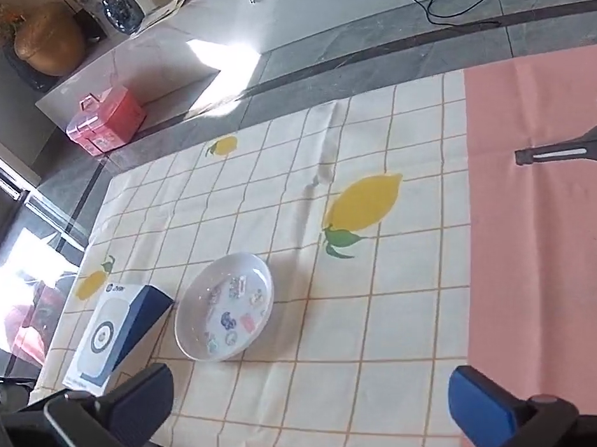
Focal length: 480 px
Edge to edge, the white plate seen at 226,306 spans 0.097 m.
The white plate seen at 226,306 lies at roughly 0.378 m from the camera.
